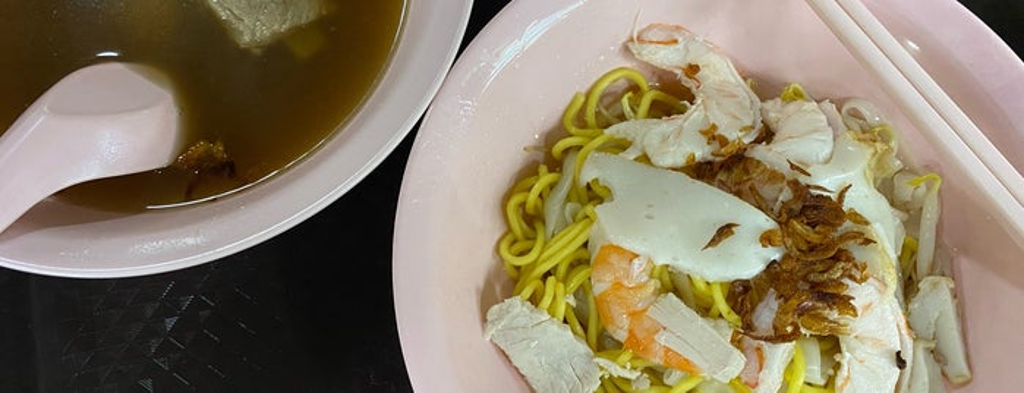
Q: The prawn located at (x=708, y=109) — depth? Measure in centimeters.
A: 48.3cm.
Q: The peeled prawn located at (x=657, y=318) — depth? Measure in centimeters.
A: 46.7cm.
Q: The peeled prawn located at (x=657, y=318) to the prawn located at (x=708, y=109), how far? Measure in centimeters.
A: 7.6cm.
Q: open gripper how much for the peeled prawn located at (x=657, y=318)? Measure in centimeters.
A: 2.3cm.
